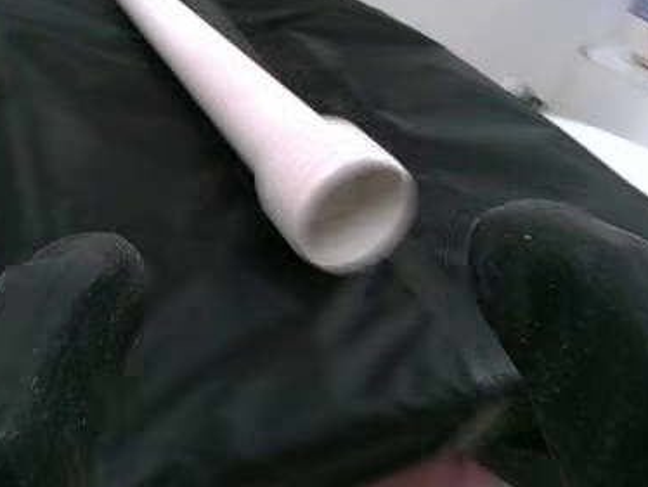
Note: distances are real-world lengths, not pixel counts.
### Distance, point [621, 347] to point [274, 162]?
about 0.183 m

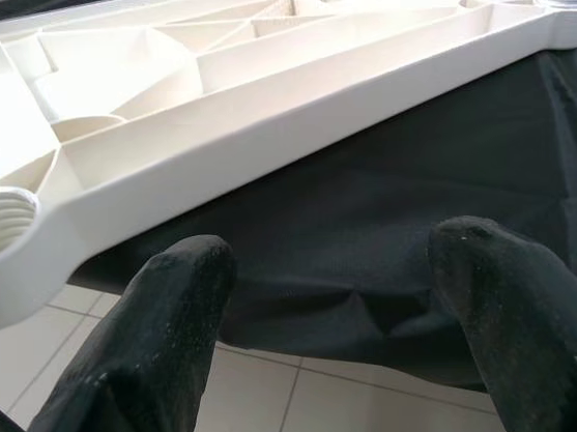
### Distance, point [416, 163] to point [189, 140]?
about 0.110 m

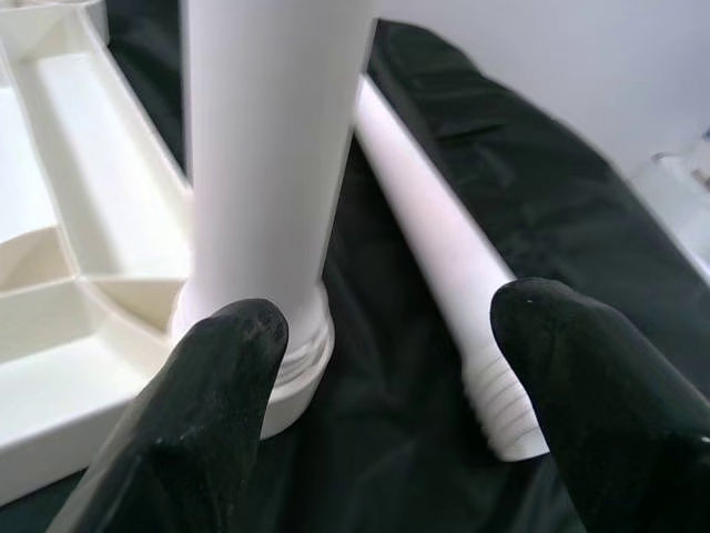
### Distance, point [30, 435] to point [520, 303]?
about 0.124 m

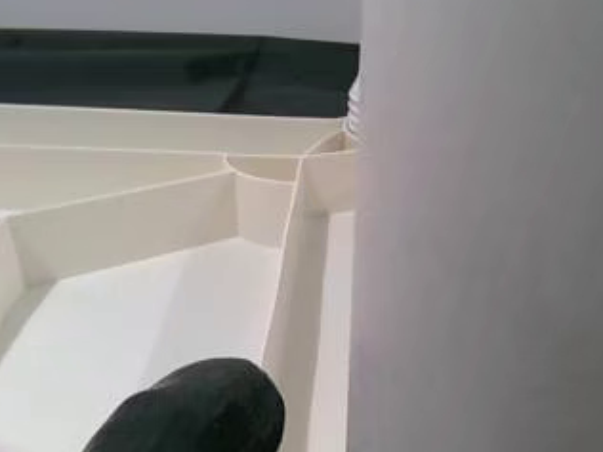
### Distance, point [170, 424] to point [195, 437]?
about 0.003 m

